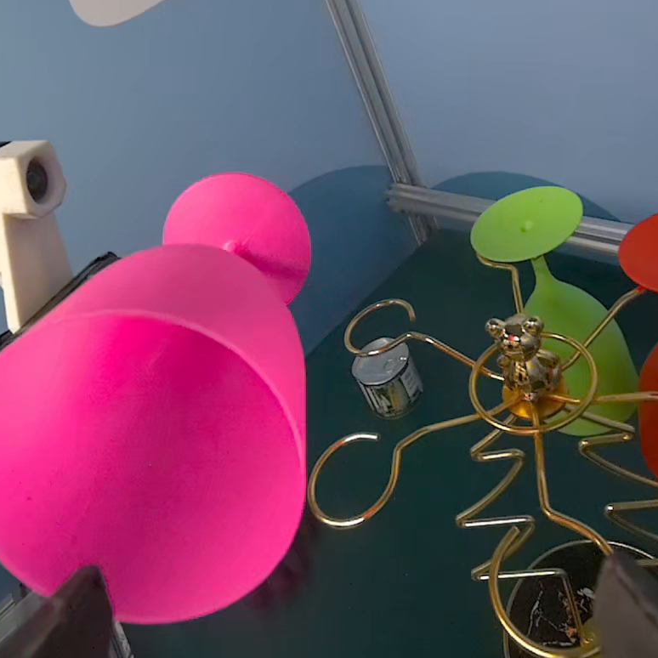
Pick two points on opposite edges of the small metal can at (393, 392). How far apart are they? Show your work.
Real size ≈ 7.7 cm
Edge pixels: (377, 355), (403, 415)
Size in pixels = √((403 − 377)² + (415 − 355)²) = 65 px
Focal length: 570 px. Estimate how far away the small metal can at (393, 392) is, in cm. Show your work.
Depth = focal length × real size / size in pixels = 570 × 7.7 / 65 = 67.5 cm
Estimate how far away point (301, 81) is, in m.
0.867
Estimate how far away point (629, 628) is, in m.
0.085
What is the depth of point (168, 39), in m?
0.747
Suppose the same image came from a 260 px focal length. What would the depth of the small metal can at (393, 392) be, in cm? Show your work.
Depth = focal length × real size / size in pixels = 260 × 7.7 / 65 = 30.8 cm
